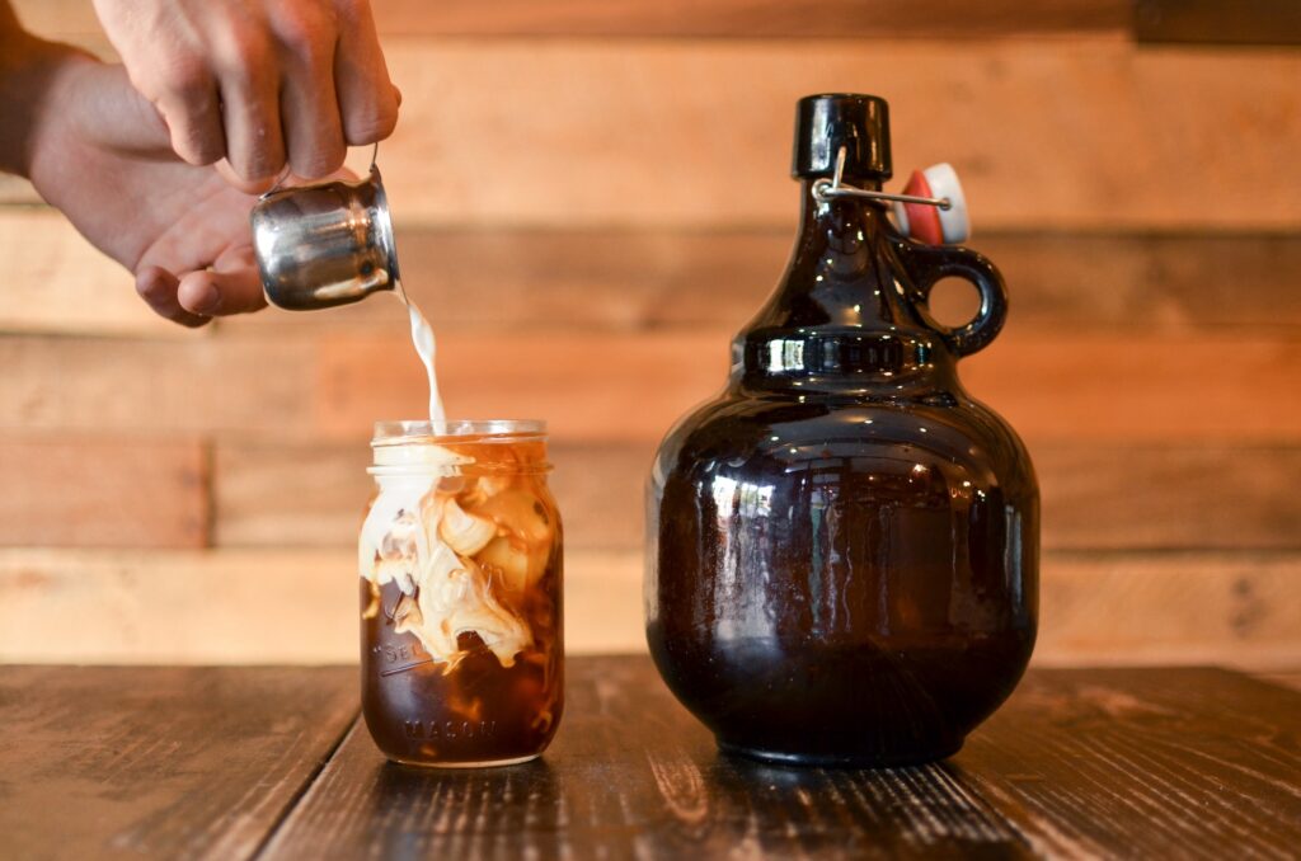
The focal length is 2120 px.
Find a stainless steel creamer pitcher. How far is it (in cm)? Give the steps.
Pixel: (324, 243)
Endpoints: (258, 262), (391, 224)
Size in the image = √((391 − 258)² + (262 − 224)²) = 138 px
True size ≈ 5.5 cm
Distance from the camera = focal length × true size ÷ size in the image = 2120 × 5.5 ÷ 138 = 84.5 cm
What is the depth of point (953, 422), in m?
0.800
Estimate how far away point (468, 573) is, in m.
0.796
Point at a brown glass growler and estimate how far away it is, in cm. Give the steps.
Pixel: (849, 500)
Endpoints: (832, 761), (869, 100)
Size in the image = √((869 − 832)² + (761 − 100)²) = 662 px
True size ≈ 24.9 cm
Distance from the camera = focal length × true size ÷ size in the image = 2120 × 24.9 ÷ 662 = 79.7 cm
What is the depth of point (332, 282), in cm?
84.2
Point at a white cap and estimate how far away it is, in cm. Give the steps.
Pixel: (945, 217)
Endpoints: (930, 165), (943, 244)
Size in the image = √((943 − 930)² + (244 − 165)²) = 80 px
True size ≈ 3.2 cm
Distance from the camera = focal length × true size ÷ size in the image = 2120 × 3.2 ÷ 80 = 84.8 cm
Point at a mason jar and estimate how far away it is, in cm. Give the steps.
Pixel: (463, 593)
Endpoints: (459, 422), (463, 765)
Size in the image = √((463 − 459)² + (765 − 422)²) = 343 px
True size ≈ 13.0 cm
Distance from the camera = focal length × true size ÷ size in the image = 2120 × 13.0 ÷ 343 = 80.3 cm
